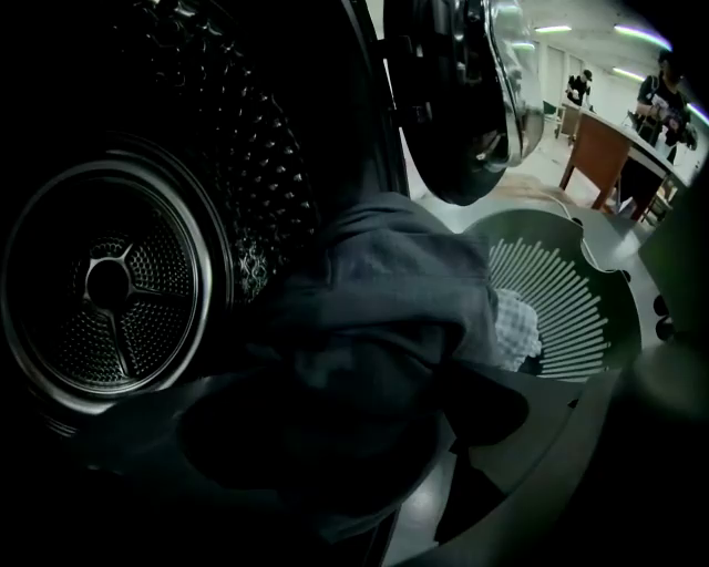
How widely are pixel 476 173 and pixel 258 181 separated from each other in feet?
1.231

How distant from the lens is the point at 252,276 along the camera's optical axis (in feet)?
1.221

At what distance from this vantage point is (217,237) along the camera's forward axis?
34.0 centimetres

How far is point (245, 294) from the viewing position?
0.386 metres

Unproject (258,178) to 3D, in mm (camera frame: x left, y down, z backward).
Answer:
(189, -197, -260)

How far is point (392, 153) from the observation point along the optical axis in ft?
0.464

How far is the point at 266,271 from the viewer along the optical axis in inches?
14.09

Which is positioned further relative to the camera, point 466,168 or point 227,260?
point 227,260

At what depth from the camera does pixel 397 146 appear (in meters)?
0.143

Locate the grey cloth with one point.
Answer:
[387, 288]

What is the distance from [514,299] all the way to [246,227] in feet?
2.051

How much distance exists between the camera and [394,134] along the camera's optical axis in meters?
0.132

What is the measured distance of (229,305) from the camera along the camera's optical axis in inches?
14.54

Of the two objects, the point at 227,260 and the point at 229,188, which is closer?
the point at 229,188

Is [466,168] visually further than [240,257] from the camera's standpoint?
No

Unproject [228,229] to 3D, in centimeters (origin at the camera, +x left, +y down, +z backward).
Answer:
(32.9, -13.5, -35.4)

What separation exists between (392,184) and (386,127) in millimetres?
56

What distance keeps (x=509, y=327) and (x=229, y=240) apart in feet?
2.240
